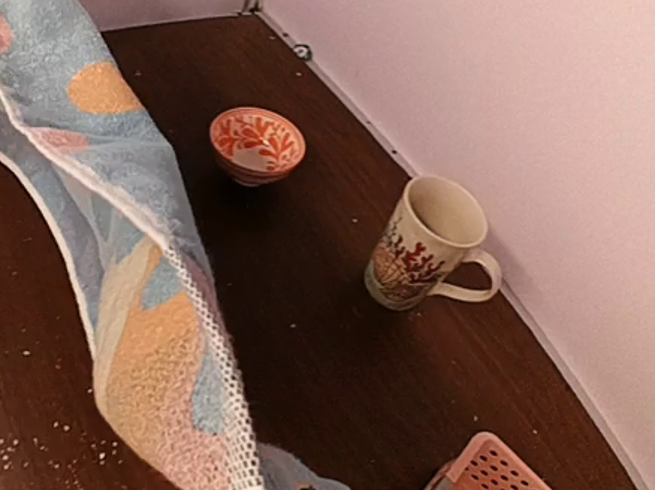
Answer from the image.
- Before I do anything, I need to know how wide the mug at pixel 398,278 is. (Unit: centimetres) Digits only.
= 11
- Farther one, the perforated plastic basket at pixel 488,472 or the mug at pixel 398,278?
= mug
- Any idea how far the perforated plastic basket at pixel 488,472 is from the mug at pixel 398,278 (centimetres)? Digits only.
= 22
